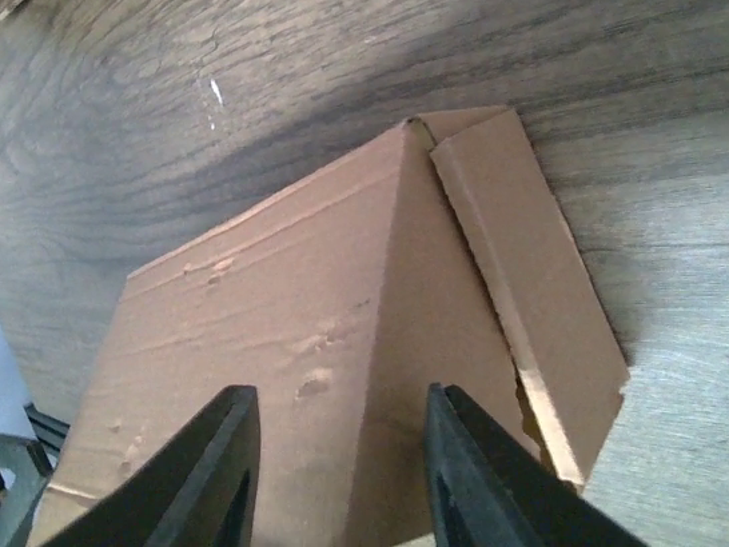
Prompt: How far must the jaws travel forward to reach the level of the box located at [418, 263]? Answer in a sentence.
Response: To be level with the box located at [418, 263], the gripper must still advance 2.4 cm.

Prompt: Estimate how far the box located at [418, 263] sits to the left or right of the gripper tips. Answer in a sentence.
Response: The TCP must translate sideways to align with the box located at [418, 263], by 1.6 cm to the right.

